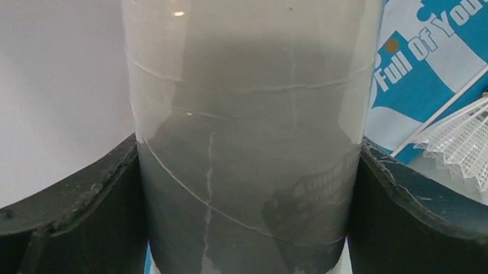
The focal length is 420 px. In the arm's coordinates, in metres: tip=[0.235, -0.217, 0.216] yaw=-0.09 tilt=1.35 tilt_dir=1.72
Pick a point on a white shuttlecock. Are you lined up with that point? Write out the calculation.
White shuttlecock: at (470, 139)
Spot straight below the gripper: (479, 184)
Offset right in the image ~ 0.015 m, ignoring height (the point only appears left of the landing spot because of the viewpoint)
Offset up in the image ~ 0.021 m
Image right, in the arm's axes = (cos(yaw), sin(yaw)) = (cos(-0.09), sin(-0.09)) = (0.996, -0.090)
Image up, in the arm's axes = (-sin(yaw), cos(yaw)) = (0.090, 0.996)
Move = offset right * image right + offset up * image up = 0.015 * (0.996, -0.090) + 0.021 * (0.090, 0.996) = (0.017, 0.020) m
Target = tip + move = (0.235, -0.217) + (0.017, 0.020) = (0.252, -0.197) m
Distance to move = sqrt(0.017**2 + 0.020**2) = 0.026 m
Lined up (within 0.02 m)? 0.026 >= 0.02, so no
